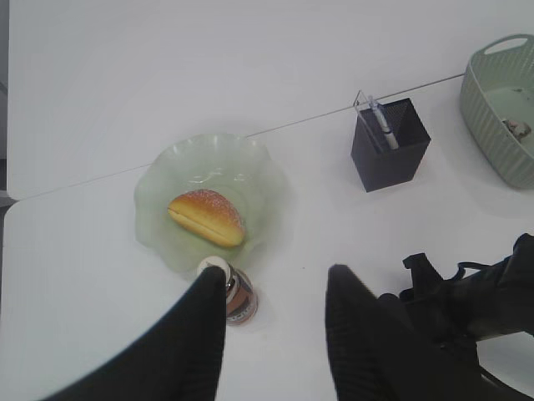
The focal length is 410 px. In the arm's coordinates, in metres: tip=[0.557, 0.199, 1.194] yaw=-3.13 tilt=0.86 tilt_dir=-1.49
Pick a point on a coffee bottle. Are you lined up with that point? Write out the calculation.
Coffee bottle: at (234, 294)
Going straight down, the gripper lands at: (298, 380)
Error right in the image ~ -0.065 m
Error up in the image ~ 0.076 m
Image right, in the arm's axes = (cos(yaw), sin(yaw)) = (cos(-3.13), sin(-3.13)) = (-1.000, -0.012)
Image up, in the arm's axes = (-sin(yaw), cos(yaw)) = (0.012, -1.000)
Move = error right * image right + error up * image up = -0.065 * (-1.000, -0.012) + 0.076 * (0.012, -1.000) = (0.066, -0.075) m
Target = tip + move = (0.557, 0.199) + (0.066, -0.075) = (0.623, 0.124) m
Distance to move = sqrt(0.066**2 + (-0.075)**2) = 0.100 m
Lined up (within 0.02 m)? 0.100 >= 0.02, so no
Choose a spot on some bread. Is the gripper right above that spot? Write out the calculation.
Bread: at (206, 217)
Going straight down, the gripper lands at: (298, 380)
Error right in the image ~ -0.116 m
Error up in the image ~ 0.191 m
Image right, in the arm's axes = (cos(yaw), sin(yaw)) = (cos(-3.13), sin(-3.13)) = (-1.000, -0.012)
Image up, in the arm's axes = (-sin(yaw), cos(yaw)) = (0.012, -1.000)
Move = error right * image right + error up * image up = -0.116 * (-1.000, -0.012) + 0.191 * (0.012, -1.000) = (0.118, -0.190) m
Target = tip + move = (0.557, 0.199) + (0.118, -0.190) = (0.675, 0.009) m
Distance to move = sqrt(0.118**2 + (-0.190)**2) = 0.224 m
Lined up (within 0.02 m)? 0.224 >= 0.02, so no
